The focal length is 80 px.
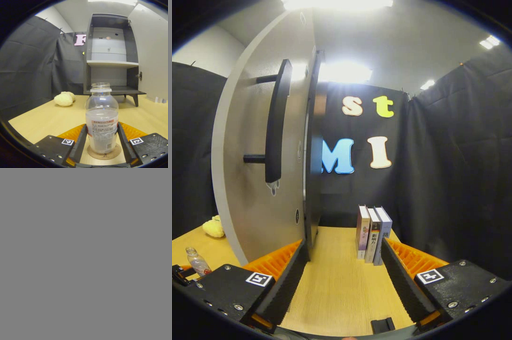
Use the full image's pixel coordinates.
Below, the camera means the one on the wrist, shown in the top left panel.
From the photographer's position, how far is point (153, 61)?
0.225 m

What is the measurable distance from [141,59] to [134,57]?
0.403 feet

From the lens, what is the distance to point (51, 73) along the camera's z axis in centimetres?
110.9

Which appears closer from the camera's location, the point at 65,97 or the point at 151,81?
the point at 151,81

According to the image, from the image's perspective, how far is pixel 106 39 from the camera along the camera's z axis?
67.3 centimetres

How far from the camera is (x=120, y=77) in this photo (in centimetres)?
65.5

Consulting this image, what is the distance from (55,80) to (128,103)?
1054 mm

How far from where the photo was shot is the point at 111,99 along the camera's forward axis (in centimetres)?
11.8

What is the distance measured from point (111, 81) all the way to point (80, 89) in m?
0.560

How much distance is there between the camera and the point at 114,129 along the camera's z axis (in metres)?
0.102

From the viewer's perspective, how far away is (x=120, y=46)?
0.645 metres

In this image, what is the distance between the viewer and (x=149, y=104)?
394 mm

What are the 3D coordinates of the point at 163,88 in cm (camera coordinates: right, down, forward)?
(31.5, 1.9, 16.9)

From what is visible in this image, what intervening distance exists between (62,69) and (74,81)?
0.296 meters

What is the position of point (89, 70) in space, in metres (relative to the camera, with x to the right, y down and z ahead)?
(0.047, -0.130, 0.606)

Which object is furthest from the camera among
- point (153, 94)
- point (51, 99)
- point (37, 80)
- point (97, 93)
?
point (51, 99)

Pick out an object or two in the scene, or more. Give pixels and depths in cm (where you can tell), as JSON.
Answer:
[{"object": "cabinet", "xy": [112, 53], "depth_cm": 67.2}, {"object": "coaster", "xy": [104, 156]}, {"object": "bottle", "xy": [101, 121], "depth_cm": 10.2}]

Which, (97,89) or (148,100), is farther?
(148,100)
